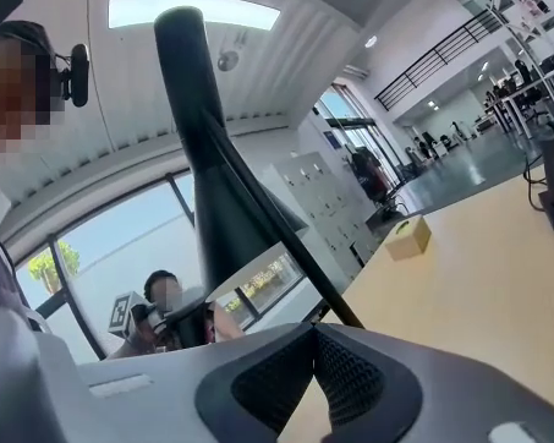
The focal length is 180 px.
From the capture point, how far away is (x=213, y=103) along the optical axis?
0.472 feet

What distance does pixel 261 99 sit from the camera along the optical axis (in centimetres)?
243.0

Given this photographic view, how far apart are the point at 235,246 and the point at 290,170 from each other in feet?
7.024

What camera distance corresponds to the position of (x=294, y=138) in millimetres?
3082

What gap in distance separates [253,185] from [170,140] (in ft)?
8.214

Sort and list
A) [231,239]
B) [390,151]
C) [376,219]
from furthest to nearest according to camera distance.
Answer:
[390,151] → [376,219] → [231,239]

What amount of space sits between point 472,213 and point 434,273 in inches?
12.62

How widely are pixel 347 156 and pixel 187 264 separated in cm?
284.9

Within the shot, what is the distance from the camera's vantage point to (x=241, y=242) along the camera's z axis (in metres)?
0.148

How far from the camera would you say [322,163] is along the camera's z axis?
2.481 m

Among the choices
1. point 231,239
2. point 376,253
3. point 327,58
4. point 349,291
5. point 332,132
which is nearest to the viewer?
point 231,239

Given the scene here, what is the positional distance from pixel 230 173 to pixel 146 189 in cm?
257.8

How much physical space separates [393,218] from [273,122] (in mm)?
2544

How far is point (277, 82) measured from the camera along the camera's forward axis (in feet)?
7.307

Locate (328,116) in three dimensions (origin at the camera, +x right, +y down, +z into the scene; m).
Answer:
(1.213, -2.683, 4.260)

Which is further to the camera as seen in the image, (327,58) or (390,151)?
(390,151)

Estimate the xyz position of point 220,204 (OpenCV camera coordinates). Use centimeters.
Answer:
(-4.7, -1.4, 15.7)

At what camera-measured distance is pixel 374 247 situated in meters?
2.298

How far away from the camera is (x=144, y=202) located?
2.101 meters

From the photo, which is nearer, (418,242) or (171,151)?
(418,242)

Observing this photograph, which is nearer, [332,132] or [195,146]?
[195,146]

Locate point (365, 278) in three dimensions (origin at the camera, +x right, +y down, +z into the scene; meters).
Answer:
(0.313, 0.207, 0.600)

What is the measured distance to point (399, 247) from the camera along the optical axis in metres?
0.521
